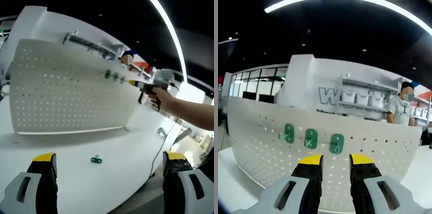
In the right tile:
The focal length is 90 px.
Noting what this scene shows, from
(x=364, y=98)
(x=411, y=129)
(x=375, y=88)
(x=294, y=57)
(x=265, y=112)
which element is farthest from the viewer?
(x=294, y=57)

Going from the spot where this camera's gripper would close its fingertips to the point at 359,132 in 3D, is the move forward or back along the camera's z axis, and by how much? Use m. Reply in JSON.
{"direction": "forward", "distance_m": 0.044}

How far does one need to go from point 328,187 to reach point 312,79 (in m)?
2.824

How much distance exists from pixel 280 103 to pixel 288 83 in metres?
0.636

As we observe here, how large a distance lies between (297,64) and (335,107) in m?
1.751

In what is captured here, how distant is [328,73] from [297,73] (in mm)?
947

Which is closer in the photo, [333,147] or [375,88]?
[333,147]

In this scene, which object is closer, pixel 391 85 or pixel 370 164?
pixel 370 164

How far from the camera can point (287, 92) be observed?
2630mm

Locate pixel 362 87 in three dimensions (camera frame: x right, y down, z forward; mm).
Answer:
(1060, -544, 2471)

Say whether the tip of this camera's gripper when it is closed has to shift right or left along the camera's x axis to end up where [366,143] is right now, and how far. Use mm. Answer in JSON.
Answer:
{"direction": "right", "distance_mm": 56}

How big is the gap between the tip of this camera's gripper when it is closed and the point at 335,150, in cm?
5.9

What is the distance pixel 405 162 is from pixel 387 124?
0.136 metres

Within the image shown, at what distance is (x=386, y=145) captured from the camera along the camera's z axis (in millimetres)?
157

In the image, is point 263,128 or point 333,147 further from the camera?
point 263,128

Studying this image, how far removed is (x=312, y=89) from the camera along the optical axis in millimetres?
2771

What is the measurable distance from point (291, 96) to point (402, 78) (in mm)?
3166

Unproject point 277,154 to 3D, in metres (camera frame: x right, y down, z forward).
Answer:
(-0.127, 0.119, 0.200)

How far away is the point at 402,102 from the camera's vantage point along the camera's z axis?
1.072 meters

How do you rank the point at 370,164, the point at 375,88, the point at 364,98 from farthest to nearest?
the point at 375,88, the point at 364,98, the point at 370,164

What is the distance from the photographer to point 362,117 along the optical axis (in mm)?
2462

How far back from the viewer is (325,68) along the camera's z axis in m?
2.718

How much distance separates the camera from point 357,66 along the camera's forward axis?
2551mm

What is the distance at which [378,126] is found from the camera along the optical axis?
161mm

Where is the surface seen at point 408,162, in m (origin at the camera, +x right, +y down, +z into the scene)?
(0.221, 0.151, 0.142)

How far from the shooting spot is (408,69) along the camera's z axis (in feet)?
6.066

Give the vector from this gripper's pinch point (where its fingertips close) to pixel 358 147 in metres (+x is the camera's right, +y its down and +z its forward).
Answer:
(0.039, 0.021, 0.044)
